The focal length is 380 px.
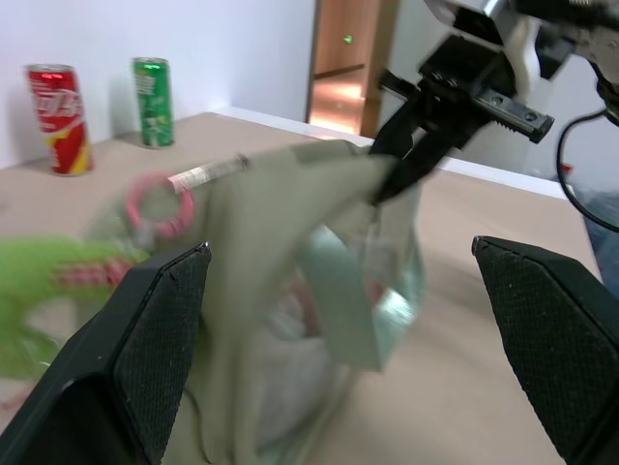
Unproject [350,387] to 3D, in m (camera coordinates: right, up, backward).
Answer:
(0.029, -0.115, -0.282)

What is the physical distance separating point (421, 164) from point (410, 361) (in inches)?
6.47

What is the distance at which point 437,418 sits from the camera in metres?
0.266

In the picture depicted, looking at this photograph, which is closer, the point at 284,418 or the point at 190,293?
the point at 190,293

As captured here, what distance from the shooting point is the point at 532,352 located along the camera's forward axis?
0.252ft

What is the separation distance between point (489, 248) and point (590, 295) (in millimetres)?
30

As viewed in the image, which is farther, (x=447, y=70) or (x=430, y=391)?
(x=430, y=391)

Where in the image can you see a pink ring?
(160, 205)

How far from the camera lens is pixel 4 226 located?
16.73 inches

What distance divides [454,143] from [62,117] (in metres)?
0.517

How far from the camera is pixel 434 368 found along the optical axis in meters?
0.304

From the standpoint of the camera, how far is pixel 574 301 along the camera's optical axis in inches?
2.60

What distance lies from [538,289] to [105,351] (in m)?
0.079

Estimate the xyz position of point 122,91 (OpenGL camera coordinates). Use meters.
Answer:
(-0.341, 0.256, -0.682)

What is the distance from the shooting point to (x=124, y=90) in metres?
0.685

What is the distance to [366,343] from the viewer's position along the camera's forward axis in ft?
0.765

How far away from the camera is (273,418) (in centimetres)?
23.6

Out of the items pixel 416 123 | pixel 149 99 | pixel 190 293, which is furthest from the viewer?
pixel 149 99
